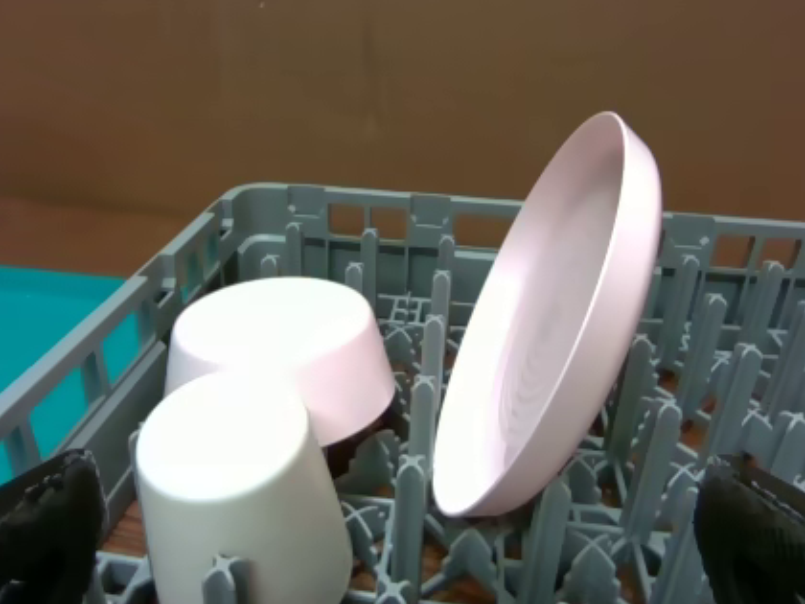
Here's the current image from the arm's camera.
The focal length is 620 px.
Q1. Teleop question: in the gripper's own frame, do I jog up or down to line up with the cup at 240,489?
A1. down

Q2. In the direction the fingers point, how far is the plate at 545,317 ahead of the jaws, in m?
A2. 0.210 meters

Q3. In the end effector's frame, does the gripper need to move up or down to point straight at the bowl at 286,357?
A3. down

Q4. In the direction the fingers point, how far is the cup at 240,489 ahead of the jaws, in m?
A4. 0.072 meters

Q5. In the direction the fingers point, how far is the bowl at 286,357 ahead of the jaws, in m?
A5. 0.163 meters

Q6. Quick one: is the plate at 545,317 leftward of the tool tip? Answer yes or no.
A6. no

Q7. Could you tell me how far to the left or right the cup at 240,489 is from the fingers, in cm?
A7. 4.9 centimeters to the left

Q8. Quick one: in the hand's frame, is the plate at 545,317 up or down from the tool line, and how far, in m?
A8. 0.091 meters down

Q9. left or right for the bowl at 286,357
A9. left

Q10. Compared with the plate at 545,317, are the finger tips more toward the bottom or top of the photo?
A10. bottom

